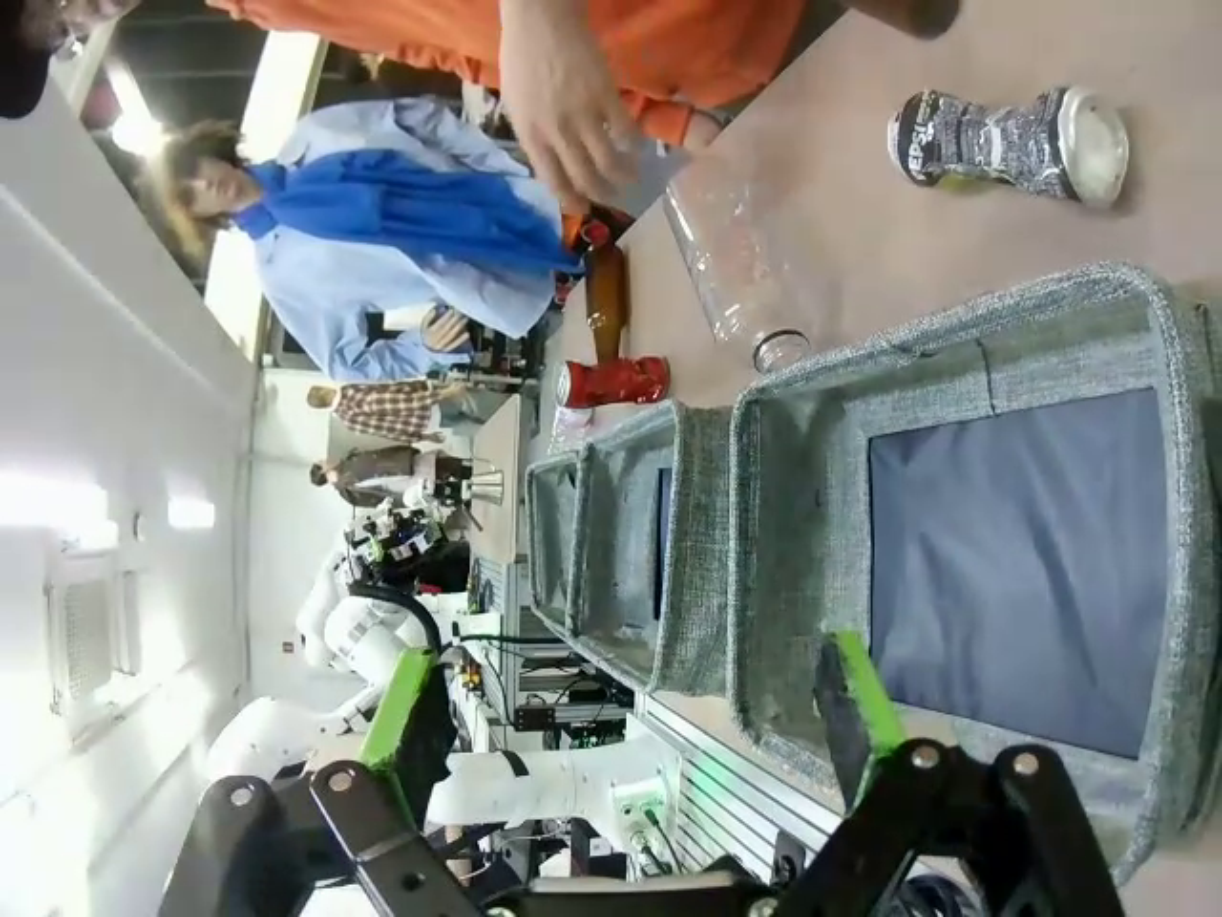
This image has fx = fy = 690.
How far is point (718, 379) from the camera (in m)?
0.64
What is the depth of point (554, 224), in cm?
122.2
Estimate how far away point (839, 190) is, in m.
0.46
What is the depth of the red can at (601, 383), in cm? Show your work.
Real span: about 12.3 cm
Opposite edges: (558, 385), (668, 380)
Span in the image = sqrt((668 - 558)^2 + (385 - 380)^2) = 110 px
Depth = focal length * real span / span in the image = 690 * 12.3 / 110 = 77.2 cm
